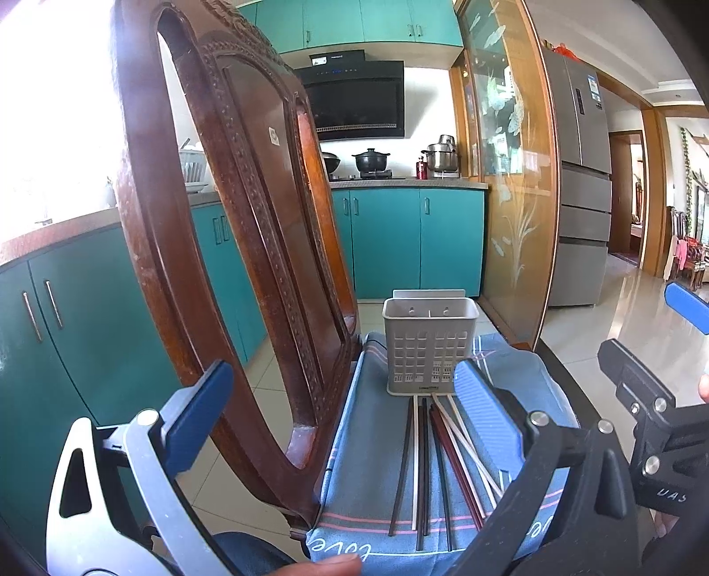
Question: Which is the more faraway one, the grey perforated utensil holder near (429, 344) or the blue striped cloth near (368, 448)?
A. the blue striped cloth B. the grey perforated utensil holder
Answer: B

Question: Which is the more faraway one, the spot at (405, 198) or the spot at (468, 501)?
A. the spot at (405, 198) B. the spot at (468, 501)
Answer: A

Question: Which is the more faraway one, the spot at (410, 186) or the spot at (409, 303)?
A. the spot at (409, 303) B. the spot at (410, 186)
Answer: B

